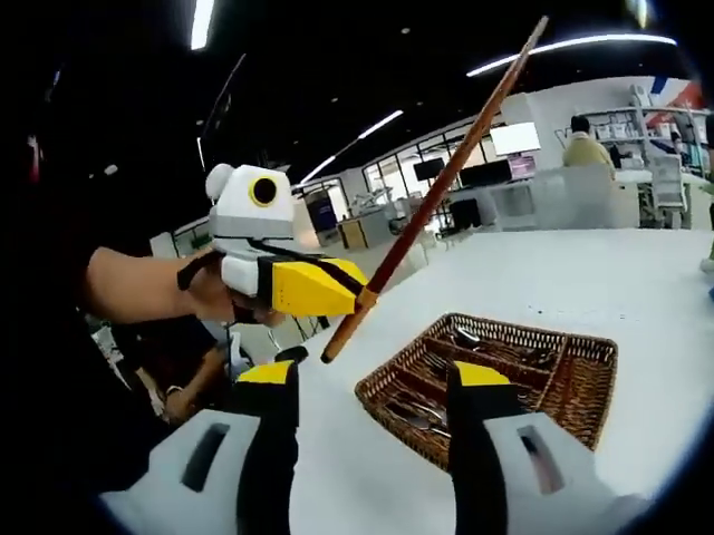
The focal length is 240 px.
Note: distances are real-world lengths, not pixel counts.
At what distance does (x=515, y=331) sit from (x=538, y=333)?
0.044 metres

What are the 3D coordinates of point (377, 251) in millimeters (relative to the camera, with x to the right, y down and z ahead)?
(153, -191, 4908)

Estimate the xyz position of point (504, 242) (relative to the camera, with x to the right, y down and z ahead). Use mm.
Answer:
(550, -74, 854)

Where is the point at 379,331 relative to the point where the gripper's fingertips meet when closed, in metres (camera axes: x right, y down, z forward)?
(0.013, 0.124, 0.447)

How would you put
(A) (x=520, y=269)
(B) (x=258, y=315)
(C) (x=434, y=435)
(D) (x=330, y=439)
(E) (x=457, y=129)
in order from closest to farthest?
(B) (x=258, y=315) → (C) (x=434, y=435) → (D) (x=330, y=439) → (A) (x=520, y=269) → (E) (x=457, y=129)

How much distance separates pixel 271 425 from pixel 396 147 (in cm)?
685.8

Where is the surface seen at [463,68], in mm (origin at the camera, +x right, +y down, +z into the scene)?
(1520, -3136, 2661)

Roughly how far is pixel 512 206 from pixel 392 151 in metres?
5.291

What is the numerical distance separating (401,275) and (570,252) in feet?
9.110

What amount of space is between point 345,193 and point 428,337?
6751 mm

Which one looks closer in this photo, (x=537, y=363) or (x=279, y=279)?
(x=279, y=279)

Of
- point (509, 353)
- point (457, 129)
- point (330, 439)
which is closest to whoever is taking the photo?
point (330, 439)

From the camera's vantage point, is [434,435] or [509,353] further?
[509,353]

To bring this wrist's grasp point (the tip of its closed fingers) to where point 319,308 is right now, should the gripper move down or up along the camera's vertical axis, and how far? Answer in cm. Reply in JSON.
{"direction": "up", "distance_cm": 2.9}

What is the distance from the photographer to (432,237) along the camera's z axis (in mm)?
4694

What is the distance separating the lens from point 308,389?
42.9 cm

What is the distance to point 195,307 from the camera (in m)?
0.203

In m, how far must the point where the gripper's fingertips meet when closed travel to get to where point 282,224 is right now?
0.150

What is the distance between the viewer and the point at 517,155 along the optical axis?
2.358 m

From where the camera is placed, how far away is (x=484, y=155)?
475.1 centimetres

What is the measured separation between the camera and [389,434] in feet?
0.912

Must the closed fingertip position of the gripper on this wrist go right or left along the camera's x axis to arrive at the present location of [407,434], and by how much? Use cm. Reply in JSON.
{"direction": "right", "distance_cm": 3.4}

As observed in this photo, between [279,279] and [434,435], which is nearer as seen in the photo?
[279,279]

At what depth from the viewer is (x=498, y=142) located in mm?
2341

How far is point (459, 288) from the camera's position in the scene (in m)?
0.643

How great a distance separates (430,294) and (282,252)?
1.824 ft

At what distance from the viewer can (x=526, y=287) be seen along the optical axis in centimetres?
51.0
